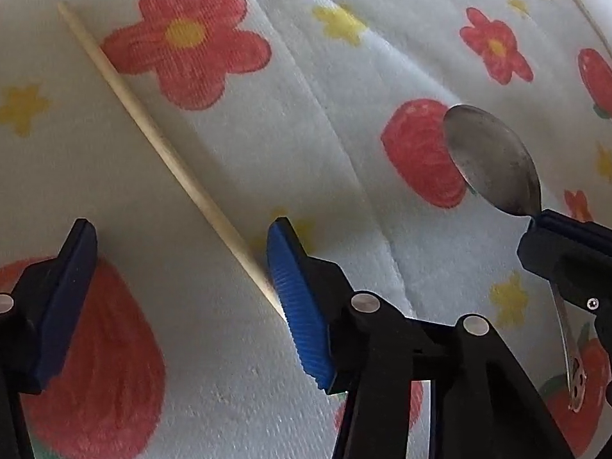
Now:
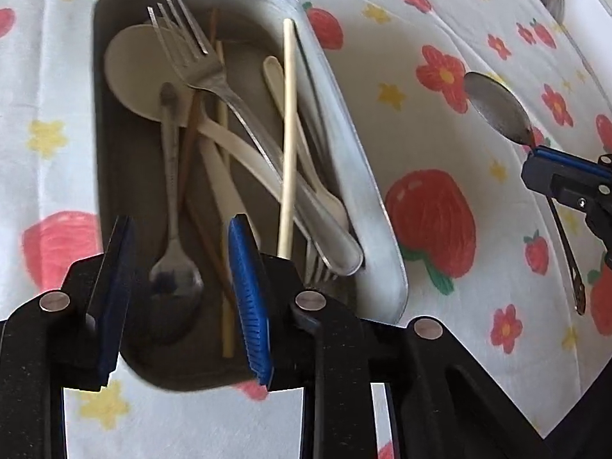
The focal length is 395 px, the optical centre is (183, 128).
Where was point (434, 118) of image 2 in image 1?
[107, 137]
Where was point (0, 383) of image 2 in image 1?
on the gripper
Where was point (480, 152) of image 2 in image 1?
[228, 196]
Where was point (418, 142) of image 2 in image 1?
[45, 197]
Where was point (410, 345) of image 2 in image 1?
on the gripper
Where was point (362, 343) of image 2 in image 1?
on the gripper
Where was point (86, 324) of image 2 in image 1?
on the gripper
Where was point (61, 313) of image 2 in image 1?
on the gripper
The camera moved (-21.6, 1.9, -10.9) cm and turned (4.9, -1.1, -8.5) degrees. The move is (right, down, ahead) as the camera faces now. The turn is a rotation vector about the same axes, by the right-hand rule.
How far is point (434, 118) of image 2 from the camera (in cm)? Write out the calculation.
Match in image 1: (107, 137)
Lens distortion: too large to triangulate
Depth by eye ≈ 25.4 cm
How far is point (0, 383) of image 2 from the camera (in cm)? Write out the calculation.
Match in image 1: it moves with the camera, so can't triangulate
Depth by eye ≈ 5.3 cm
